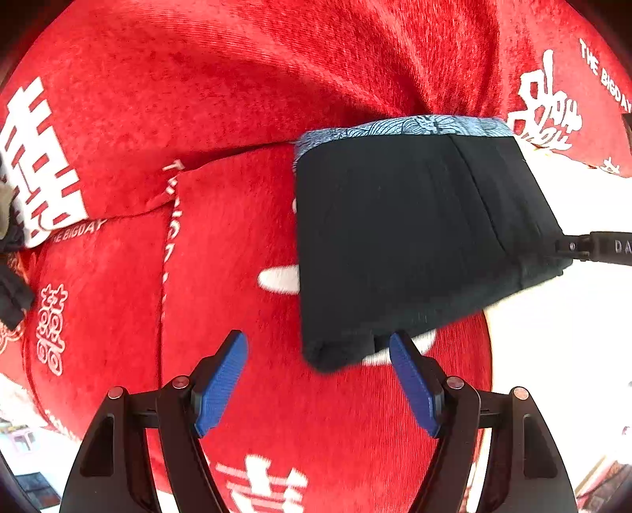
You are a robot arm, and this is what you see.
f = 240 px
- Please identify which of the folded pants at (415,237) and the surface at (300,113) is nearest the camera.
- The folded pants at (415,237)
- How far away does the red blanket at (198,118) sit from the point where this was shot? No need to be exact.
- 213 mm
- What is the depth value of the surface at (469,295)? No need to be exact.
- 150 mm
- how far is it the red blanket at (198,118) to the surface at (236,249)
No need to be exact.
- 159 mm
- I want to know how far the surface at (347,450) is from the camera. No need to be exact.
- 171 mm
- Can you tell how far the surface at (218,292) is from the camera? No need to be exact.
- 241 mm
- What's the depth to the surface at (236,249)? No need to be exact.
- 250 mm
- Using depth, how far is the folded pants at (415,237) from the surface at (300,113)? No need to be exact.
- 177 mm
